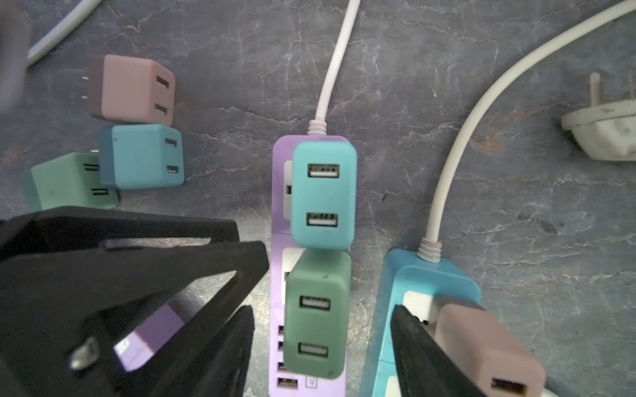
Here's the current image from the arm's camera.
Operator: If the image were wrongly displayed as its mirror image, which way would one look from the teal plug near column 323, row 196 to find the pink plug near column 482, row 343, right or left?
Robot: Left
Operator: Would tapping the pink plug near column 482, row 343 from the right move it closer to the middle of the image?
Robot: Yes
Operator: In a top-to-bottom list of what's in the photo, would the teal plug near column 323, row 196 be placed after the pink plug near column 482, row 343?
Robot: No
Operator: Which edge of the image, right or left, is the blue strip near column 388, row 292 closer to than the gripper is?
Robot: Right
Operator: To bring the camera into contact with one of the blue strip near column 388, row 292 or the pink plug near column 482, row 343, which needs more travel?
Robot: The blue strip
